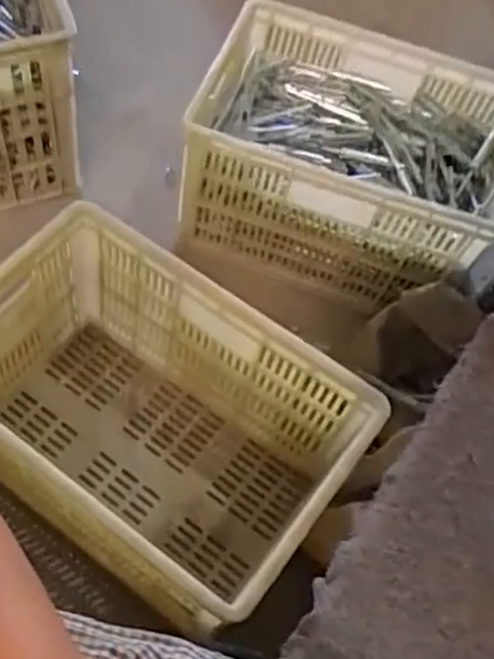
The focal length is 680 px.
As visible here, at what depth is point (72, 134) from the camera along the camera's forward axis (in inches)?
42.13

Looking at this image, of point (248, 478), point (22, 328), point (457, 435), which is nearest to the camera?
point (457, 435)

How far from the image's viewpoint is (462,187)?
114.5cm

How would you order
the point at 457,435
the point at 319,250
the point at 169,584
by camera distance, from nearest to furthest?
the point at 457,435 < the point at 169,584 < the point at 319,250

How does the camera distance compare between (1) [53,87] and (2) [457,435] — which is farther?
(1) [53,87]

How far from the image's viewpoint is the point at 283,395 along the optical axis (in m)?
0.897

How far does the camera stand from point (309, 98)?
1.131 metres

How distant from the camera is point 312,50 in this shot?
3.853 feet

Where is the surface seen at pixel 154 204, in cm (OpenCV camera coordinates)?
(-17.0, -22.3, 125.2)

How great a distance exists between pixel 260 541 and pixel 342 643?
59.9 centimetres

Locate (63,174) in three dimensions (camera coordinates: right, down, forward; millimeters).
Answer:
(-301, -250, 1112)

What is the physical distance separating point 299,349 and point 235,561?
32.4 centimetres

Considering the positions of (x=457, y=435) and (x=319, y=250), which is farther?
(x=319, y=250)

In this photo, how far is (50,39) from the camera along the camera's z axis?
0.939m

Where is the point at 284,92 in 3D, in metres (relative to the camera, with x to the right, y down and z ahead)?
(0.052, -0.363, 1.119)

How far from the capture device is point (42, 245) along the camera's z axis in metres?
0.827

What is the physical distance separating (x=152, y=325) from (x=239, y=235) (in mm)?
238

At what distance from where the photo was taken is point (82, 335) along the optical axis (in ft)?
3.454

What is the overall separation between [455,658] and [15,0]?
3.463ft

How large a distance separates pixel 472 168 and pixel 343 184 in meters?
0.278

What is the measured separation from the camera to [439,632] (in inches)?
14.16

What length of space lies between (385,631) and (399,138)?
2.984 ft

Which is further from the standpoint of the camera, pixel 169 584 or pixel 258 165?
pixel 258 165
